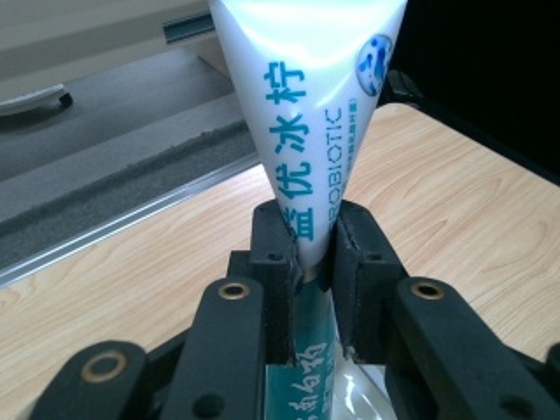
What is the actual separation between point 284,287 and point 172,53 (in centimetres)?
213.0

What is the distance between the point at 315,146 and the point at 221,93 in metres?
1.702

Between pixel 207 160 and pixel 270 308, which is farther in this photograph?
pixel 207 160

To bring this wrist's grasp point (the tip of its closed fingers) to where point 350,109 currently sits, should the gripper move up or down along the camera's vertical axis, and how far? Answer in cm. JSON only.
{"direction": "up", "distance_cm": 2.7}

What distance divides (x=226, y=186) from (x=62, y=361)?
22.0 centimetres

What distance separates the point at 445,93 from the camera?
138.1cm

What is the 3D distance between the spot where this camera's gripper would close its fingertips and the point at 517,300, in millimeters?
285

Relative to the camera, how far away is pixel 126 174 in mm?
1338

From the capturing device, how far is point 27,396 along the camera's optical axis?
265 mm

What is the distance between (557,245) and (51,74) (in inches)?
50.35

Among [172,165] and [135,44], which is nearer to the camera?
[135,44]

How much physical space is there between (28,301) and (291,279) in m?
0.327

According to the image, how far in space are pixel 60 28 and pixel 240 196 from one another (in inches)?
39.60

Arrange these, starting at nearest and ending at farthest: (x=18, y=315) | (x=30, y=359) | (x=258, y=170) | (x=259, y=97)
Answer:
(x=259, y=97) < (x=30, y=359) < (x=18, y=315) < (x=258, y=170)

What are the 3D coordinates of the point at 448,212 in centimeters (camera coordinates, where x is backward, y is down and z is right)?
(-38.4, 0.3, 16.9)

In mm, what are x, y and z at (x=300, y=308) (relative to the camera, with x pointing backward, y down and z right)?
(-97, 25, 5)

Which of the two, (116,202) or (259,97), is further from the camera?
(116,202)

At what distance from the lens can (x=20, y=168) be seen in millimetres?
1348

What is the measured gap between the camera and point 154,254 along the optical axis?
350mm

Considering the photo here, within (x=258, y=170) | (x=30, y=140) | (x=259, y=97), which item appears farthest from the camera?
(x=30, y=140)

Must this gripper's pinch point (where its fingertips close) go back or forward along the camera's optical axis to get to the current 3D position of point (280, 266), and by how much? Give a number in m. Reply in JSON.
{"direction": "back", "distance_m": 0.036}

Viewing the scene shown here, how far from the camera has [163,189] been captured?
128.6cm

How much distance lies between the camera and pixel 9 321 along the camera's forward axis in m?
0.305

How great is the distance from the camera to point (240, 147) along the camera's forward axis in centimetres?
143.4

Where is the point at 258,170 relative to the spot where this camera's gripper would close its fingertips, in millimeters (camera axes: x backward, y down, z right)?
(-316, -52, -31)

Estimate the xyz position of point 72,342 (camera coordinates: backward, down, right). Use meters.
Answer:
(-0.293, 0.104, -0.163)

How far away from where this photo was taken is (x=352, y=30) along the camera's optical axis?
68 millimetres
